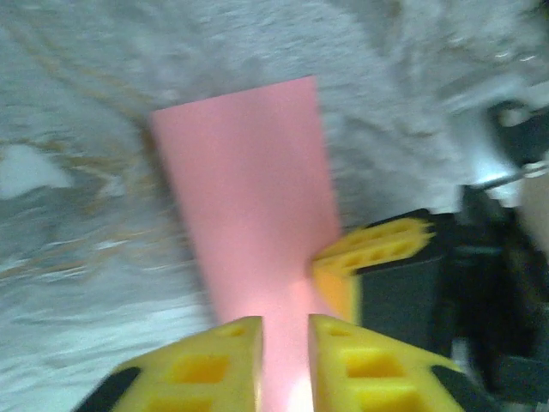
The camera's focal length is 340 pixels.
pixel 395,192 depth value (centimeters): 21.8
pixel 262,131 observed depth (centimeters): 16.0
d(pixel 395,192, pixel 527,258) (centimeters): 9.6
camera depth of pixel 527,258 (centimeters): 12.9
shallower of pixel 437,282 and pixel 456,81: pixel 437,282
d(pixel 94,107, pixel 63,330) (centimeters): 8.6
measured depth of pixel 63,330 (centimeters): 12.9
